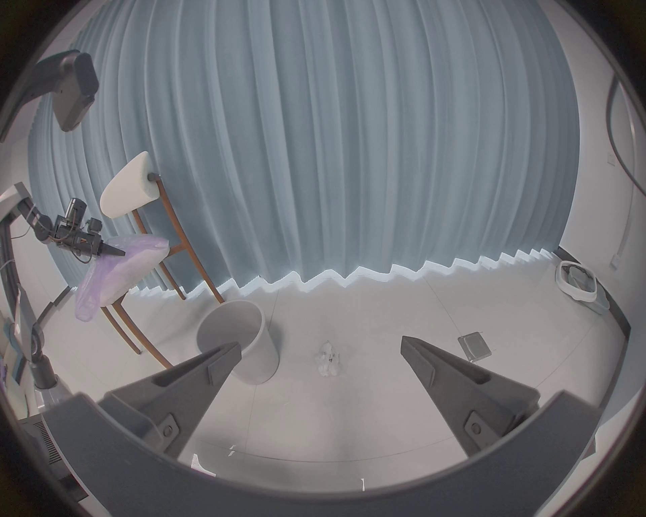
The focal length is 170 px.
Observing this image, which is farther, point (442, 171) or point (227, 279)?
point (227, 279)

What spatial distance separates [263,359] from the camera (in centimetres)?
45.8

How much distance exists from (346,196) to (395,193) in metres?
0.205

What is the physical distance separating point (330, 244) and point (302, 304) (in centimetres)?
32.8

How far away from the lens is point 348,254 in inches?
33.08

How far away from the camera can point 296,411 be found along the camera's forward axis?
1.389 feet

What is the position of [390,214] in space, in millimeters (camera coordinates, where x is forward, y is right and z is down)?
(714, 302, -188)

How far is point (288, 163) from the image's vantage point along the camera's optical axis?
22.71 inches

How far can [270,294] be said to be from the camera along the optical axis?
894 millimetres

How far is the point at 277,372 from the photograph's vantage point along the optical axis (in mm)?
539

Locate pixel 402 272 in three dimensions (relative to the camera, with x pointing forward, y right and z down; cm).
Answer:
(93.4, 46.4, 8.1)

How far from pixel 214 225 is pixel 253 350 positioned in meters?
0.583

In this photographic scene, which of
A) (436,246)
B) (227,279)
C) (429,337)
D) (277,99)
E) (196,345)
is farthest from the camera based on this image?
(227,279)

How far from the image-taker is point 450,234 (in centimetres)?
79.4

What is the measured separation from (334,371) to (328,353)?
66mm

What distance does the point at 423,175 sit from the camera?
0.637m

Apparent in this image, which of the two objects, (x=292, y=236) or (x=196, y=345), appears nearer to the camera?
(x=196, y=345)

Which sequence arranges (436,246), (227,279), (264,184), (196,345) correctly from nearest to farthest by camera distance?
(196,345) → (264,184) → (436,246) → (227,279)

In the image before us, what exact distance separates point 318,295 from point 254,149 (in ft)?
2.331

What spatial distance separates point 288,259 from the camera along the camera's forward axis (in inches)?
37.08

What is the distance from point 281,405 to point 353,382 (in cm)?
24.2

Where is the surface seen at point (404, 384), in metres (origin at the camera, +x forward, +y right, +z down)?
(0.454, 0.270, 0.407)

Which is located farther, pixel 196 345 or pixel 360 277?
pixel 360 277
